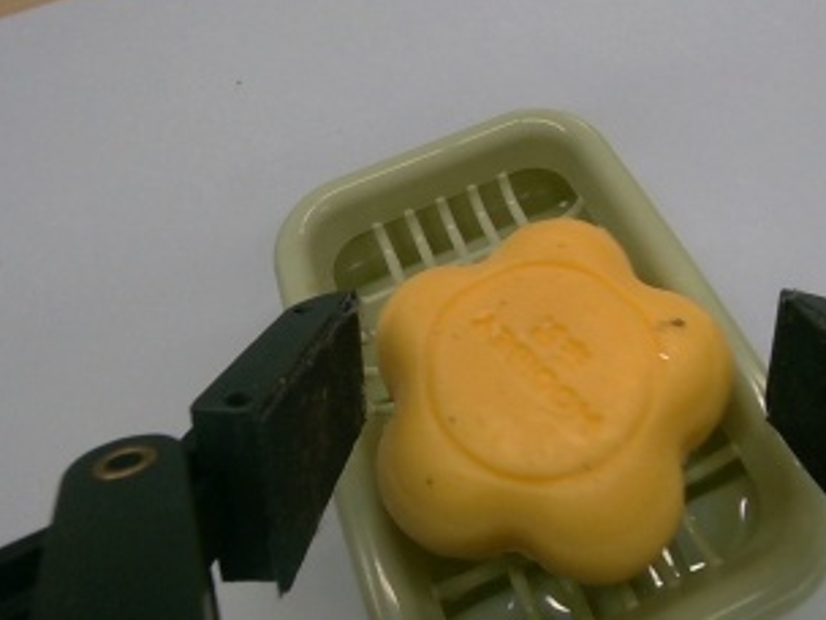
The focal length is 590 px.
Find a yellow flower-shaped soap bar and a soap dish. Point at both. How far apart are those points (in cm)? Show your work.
Yellow flower-shaped soap bar: at (555, 365), depth ≈ 9.6 cm
Soap dish: at (419, 213), depth ≈ 15.4 cm
Offset across the image ≈ 4.4 cm
Depth offset = 15.4 − 9.6 = 5.8 cm
Total distance = √(offset across the image² + depth offset²) = √(4.4² + 5.8²) = 7.3 cm
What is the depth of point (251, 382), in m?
0.070
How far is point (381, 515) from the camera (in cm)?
10.9
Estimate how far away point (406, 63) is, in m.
0.211
